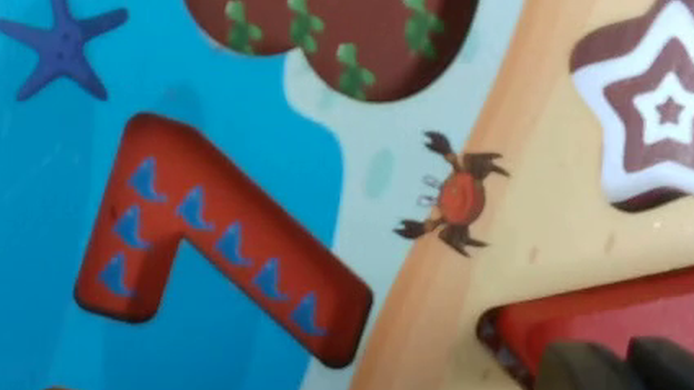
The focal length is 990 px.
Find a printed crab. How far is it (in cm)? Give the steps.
Position in the image: (458, 203)
Endpoints: (441, 238), (467, 154)
Span in the image = √((467 - 441)² + (238 - 154)²) = 88 px
True span ≈ 1.1 cm
Distance = focal length × true span / span in the image = 990 × 1.1 / 88 = 12.4 cm
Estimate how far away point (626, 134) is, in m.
0.130
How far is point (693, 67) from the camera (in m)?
0.131
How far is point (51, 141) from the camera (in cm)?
12.1
